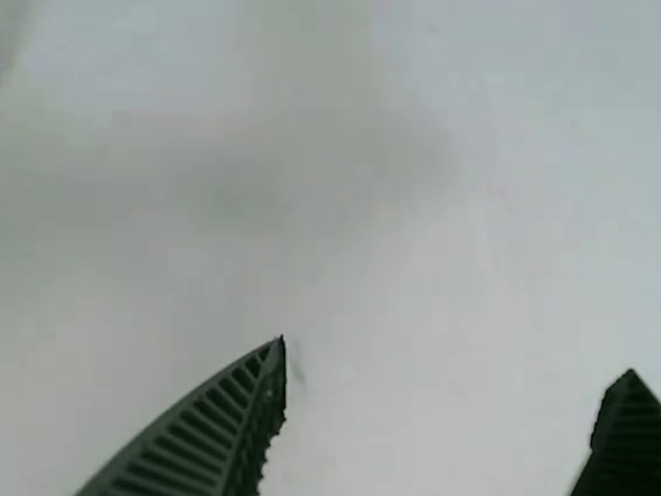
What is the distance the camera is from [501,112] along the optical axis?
0.256 metres

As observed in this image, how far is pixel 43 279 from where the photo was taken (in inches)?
7.61

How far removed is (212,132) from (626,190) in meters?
0.201

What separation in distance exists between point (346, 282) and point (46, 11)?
165 mm

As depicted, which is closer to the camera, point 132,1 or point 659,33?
point 132,1

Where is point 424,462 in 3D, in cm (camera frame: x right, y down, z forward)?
(3.7, 8.6, 21.1)

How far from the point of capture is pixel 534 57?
268 millimetres

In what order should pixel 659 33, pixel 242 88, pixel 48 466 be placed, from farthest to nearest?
pixel 659 33 → pixel 242 88 → pixel 48 466

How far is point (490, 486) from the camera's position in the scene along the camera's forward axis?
21.5 centimetres

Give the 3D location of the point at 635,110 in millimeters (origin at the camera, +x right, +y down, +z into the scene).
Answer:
(157, -71, 277)

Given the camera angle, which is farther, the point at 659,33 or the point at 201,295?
the point at 659,33

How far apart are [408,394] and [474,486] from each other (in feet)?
0.147

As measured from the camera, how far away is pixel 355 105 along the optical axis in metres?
0.241

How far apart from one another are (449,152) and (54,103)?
0.168 meters

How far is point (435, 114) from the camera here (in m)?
0.248

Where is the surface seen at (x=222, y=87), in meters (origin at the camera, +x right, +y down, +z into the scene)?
(-0.047, -0.069, 0.229)

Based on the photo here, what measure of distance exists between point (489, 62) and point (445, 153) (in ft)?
0.183

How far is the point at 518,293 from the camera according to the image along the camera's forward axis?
0.238 meters

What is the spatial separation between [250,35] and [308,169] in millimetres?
66

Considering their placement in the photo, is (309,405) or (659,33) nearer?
(309,405)

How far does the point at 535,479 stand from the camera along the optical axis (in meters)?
0.221

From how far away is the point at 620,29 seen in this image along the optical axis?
0.287 m

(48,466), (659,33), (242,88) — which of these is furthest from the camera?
(659,33)
